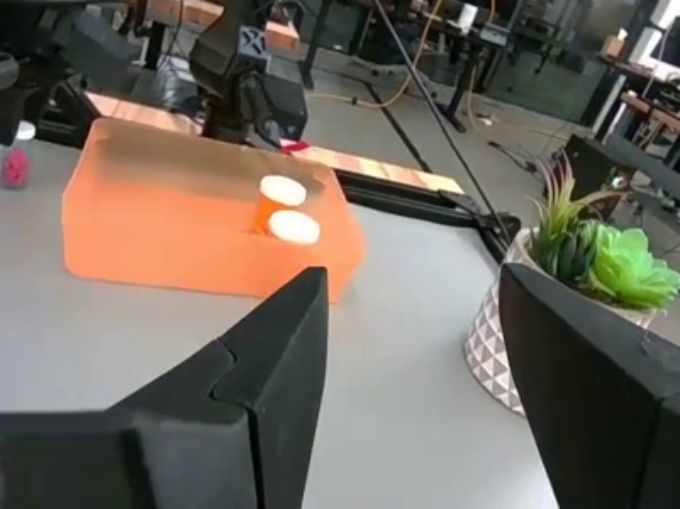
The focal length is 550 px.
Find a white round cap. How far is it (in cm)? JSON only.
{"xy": [280, 187], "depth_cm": 54.7}
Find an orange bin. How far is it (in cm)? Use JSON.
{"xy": [163, 187], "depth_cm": 59.2}
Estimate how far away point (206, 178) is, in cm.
60.9
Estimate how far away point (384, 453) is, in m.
0.380
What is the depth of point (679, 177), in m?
3.119
